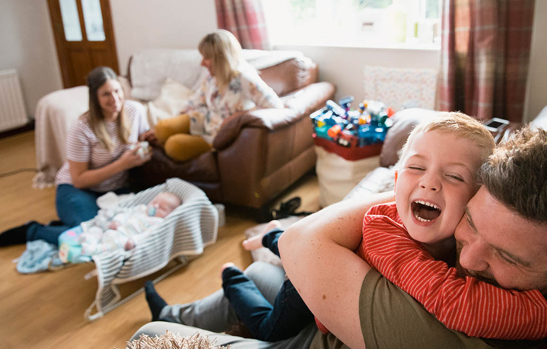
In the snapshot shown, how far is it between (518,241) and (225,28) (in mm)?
3418

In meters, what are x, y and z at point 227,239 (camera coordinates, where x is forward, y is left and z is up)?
(2.51, 0.27, -0.38)

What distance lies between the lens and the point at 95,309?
198 cm

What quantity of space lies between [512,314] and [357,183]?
1.83m

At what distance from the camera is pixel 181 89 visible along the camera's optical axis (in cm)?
349

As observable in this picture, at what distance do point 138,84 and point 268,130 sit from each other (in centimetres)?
175

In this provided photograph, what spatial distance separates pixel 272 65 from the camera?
303 centimetres

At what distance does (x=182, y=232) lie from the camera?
6.95 ft

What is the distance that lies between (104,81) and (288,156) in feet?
3.90

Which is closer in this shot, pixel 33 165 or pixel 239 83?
pixel 239 83

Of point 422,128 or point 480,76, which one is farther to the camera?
point 480,76

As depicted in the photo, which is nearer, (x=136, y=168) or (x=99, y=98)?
(x=99, y=98)

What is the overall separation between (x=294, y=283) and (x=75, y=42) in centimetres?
505

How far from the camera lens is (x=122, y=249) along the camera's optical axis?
1.90 meters

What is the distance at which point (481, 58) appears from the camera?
8.29 feet

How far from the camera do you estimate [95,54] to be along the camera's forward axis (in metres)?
4.93

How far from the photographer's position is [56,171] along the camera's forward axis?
11.3ft

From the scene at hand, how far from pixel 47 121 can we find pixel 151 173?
3.57 feet

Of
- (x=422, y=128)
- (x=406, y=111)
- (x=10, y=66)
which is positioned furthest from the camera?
(x=10, y=66)

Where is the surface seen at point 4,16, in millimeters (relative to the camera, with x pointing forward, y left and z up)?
(4652, 2907, 1708)

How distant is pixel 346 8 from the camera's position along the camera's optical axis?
11.4 feet

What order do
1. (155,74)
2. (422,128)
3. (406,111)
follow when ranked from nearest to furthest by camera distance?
(422,128) → (406,111) → (155,74)

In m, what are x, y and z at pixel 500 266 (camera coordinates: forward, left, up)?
(0.69, -0.36, -0.15)
